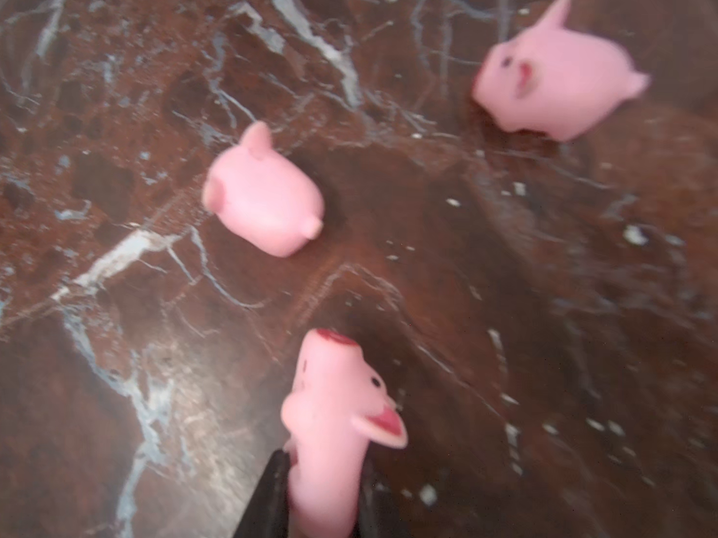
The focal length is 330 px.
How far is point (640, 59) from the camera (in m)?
0.136
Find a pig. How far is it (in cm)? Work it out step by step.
Pixel: (558, 77)
Endpoints: (515, 36), (594, 124)
Span in pixels = √((594 - 515)² + (124 - 36)²) = 118 px
True span ≈ 4.0 cm
Depth = focal length · true span / span in pixels = 330 · 4.0 / 118 = 11.2 cm
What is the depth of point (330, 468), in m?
0.075
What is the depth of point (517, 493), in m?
0.106
